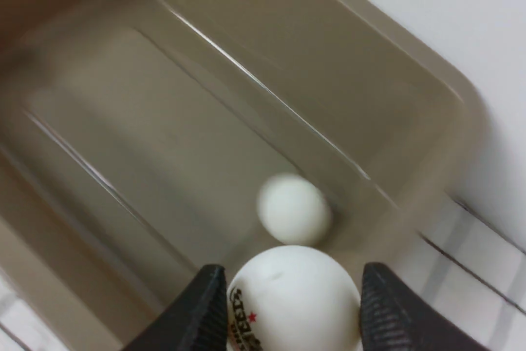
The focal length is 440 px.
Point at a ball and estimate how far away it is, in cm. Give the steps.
Pixel: (291, 205)
Edges: (273, 236), (313, 185)
Size in pixels = sqrt((313 - 273)**2 + (236 - 185)**2) = 65 px
Physical size ~ 3.9 cm
Distance from the camera = focal length * physical size / size in pixels = 440 * 3.9 / 65 = 26.4 cm
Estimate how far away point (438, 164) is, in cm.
24.6
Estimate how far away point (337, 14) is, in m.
0.254
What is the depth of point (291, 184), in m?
0.268
